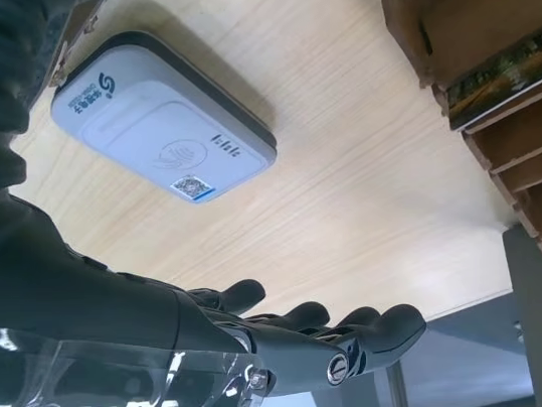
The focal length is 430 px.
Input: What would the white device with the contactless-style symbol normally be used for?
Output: reading cards
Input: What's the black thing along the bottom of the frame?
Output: a robotic hand with fingers
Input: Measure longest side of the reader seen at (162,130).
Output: close to 12.2 centimeters
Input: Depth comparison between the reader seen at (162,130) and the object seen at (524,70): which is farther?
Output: The reader sits farther back.
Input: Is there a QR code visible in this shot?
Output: Yes, there's a QR code visible.
